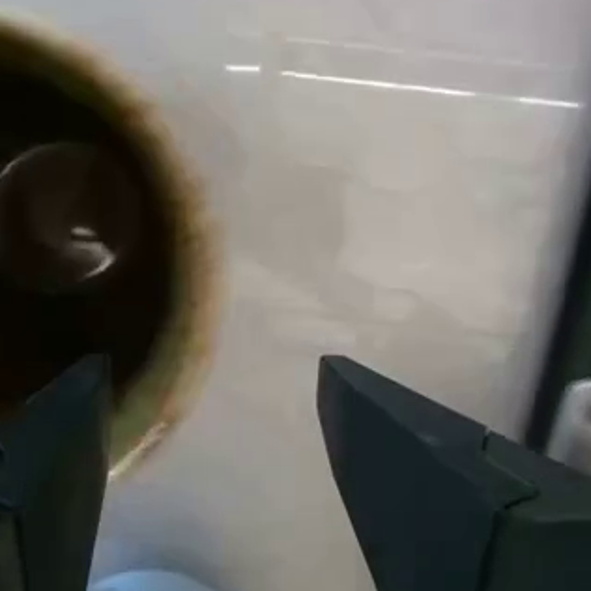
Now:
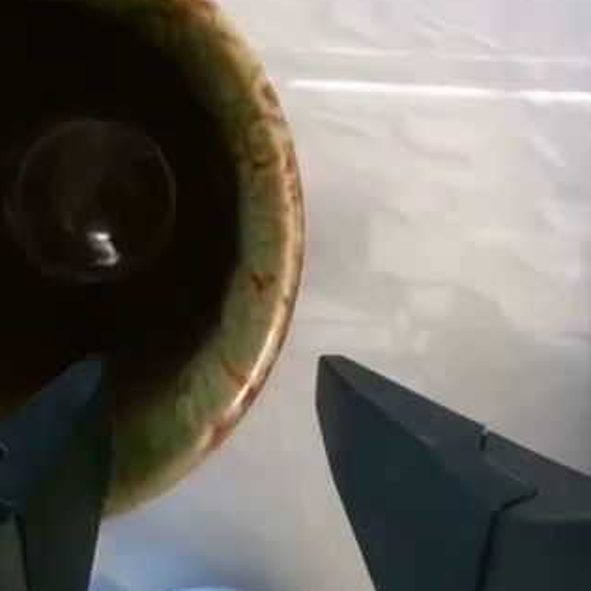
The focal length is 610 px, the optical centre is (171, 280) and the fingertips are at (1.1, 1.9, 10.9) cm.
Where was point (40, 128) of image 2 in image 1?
[14, 151]
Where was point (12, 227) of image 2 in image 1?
out of view
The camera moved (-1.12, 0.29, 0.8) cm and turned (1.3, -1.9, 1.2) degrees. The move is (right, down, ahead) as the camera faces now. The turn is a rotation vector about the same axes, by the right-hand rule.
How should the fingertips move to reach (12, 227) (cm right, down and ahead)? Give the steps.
In image 1: out of view, so can't triangulate
Depth by eye ≈ 18.5 cm
Right of the camera = (x - centre x) · depth / focal length = (12 - 171) · 18.5 / 610 = -4.8 cm
Down from the camera = (y - centre y) · depth / focal length = (227 - 280) · 18.5 / 610 = -1.6 cm
Offset = (right, down, depth) - fingertips = (-4.8, -1.6, 18.5) - (1.1, 1.9, 10.9) = (-5.9, -3.5, 7.6) cm
Is that point where the fingertips would close? no
